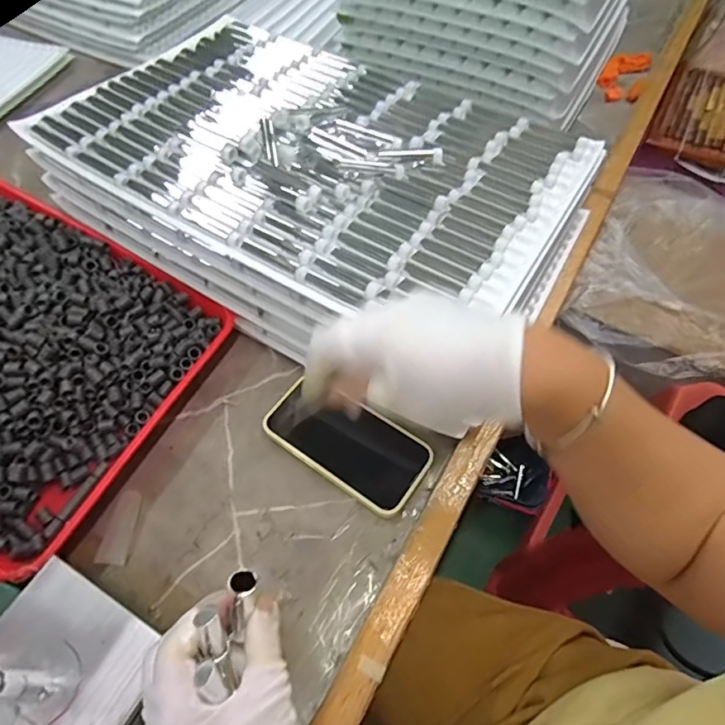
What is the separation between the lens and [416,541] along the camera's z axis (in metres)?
0.400

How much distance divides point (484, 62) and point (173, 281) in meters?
0.452

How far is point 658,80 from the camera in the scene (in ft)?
2.401

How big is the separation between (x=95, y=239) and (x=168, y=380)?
0.597 feet

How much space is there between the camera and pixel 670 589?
0.333 meters

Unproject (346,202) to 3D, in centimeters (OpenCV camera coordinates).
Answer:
(-1.4, -14.5, 45.8)

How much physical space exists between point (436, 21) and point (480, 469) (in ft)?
1.725

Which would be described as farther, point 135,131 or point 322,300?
point 135,131

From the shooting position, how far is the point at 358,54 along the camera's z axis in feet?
2.256

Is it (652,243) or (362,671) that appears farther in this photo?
(652,243)

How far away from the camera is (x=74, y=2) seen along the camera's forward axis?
0.803 metres

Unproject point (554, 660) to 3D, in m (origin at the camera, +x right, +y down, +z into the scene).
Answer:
(0.163, 0.254, 0.426)

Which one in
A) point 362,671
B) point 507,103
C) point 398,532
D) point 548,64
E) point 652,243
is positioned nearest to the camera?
point 362,671

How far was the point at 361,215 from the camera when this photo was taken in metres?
0.449

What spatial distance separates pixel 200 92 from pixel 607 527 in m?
0.566

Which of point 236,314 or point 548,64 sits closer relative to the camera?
point 236,314

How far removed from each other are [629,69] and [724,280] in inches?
15.16

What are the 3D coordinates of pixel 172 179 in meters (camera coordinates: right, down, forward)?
(-0.175, -0.168, 0.467)

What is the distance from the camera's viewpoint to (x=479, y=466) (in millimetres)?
431

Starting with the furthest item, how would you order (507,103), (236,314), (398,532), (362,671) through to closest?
1. (507,103)
2. (236,314)
3. (398,532)
4. (362,671)

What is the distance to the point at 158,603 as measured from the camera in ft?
1.308

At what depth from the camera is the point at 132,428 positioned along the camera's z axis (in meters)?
0.454

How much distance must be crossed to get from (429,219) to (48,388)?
0.362 m
